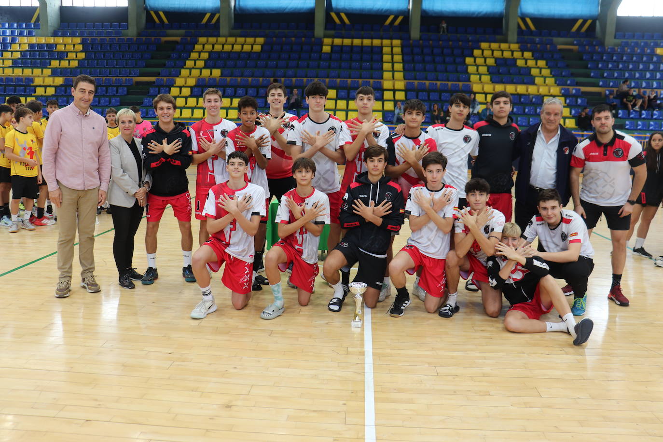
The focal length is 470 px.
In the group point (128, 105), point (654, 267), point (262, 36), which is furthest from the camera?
point (262, 36)

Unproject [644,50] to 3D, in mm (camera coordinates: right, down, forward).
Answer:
(13871, -7540, 20859)

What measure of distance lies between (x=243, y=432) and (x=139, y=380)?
90cm

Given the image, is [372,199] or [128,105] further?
[128,105]

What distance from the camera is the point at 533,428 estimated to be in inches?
101

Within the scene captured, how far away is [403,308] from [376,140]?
1681 millimetres

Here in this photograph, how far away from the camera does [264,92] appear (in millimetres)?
17828

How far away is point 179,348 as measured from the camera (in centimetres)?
345

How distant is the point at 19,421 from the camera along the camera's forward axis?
2.52m

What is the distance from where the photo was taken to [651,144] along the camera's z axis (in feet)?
20.1

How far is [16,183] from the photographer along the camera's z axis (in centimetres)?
694

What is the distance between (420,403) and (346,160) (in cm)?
264

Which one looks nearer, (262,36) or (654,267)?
(654,267)

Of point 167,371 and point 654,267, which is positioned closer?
point 167,371

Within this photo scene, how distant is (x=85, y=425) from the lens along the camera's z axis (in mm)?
2502

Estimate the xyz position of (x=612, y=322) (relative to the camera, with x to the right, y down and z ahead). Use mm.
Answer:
(2457, 888, 4113)

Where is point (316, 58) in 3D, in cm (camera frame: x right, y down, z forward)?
(-66, -700, 2028)

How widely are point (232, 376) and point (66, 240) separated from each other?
2.37 m

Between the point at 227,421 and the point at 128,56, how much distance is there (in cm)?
2205

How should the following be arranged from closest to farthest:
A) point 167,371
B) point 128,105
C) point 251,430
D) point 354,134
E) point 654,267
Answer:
point 251,430 → point 167,371 → point 354,134 → point 654,267 → point 128,105

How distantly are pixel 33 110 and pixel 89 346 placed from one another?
5461 mm

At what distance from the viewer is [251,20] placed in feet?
75.0

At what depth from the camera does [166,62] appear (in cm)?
2066
